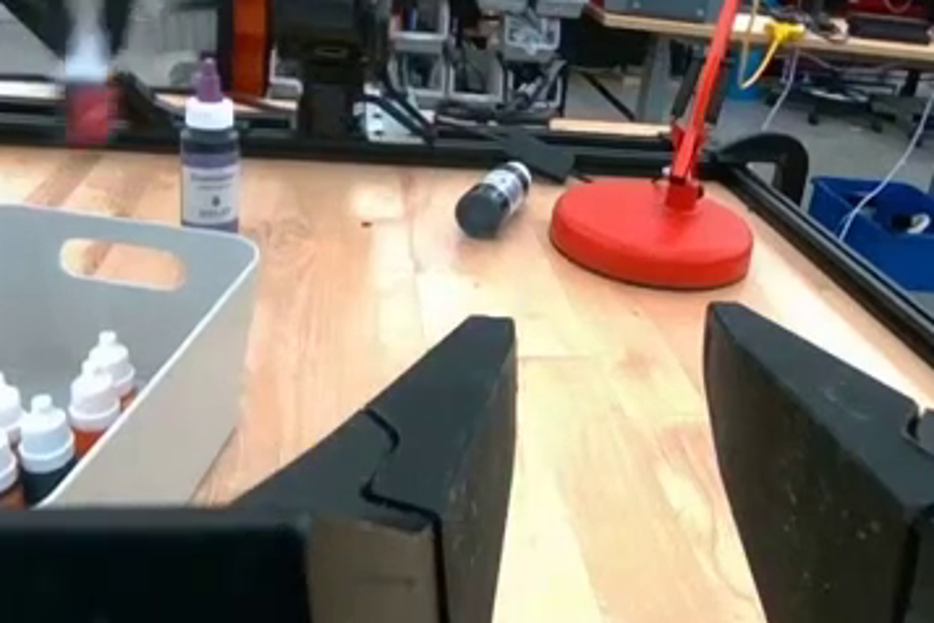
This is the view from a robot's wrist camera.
Pushing the purple bottle to the cap at pixel [45, 433] moves it, in depth from the camera, closer
The way the cap at pixel [45, 433] must go, vertically in the frame, to land at the purple bottle is up.
In image terms, to be aligned with the gripper, the cap at pixel [45, 433] must travel to the right.
The gripper lines up with the purple bottle by moving to the left.
